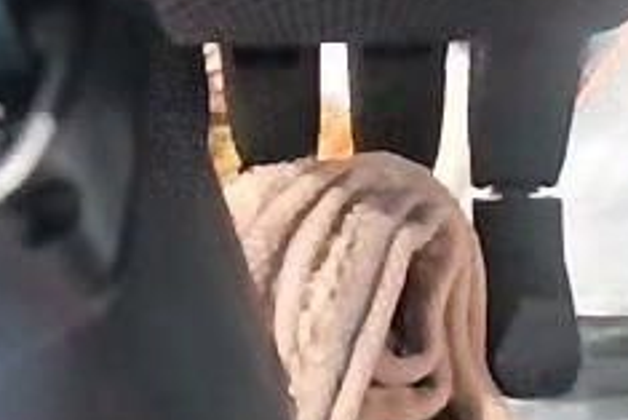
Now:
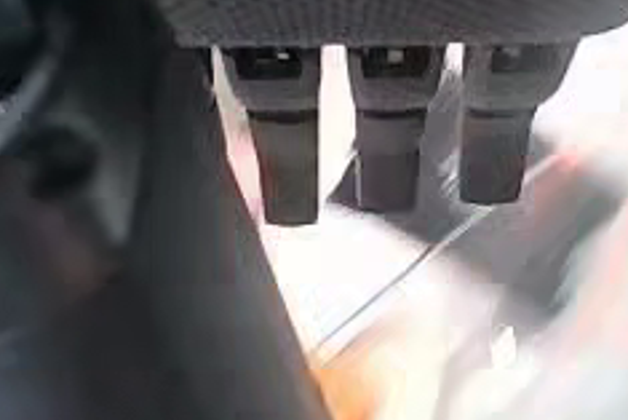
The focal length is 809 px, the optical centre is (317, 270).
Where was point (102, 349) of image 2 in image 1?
on the gripper
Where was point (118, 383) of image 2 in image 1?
on the gripper
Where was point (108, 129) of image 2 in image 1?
on the gripper
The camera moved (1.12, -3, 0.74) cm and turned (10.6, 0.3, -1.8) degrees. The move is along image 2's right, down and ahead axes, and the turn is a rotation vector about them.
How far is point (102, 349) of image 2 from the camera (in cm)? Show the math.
In image 1: it moves with the camera, so can't triangulate
Estimated depth: about 6.2 cm
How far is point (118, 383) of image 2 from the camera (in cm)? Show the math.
In image 1: it moves with the camera, so can't triangulate
Estimated depth: about 6.4 cm
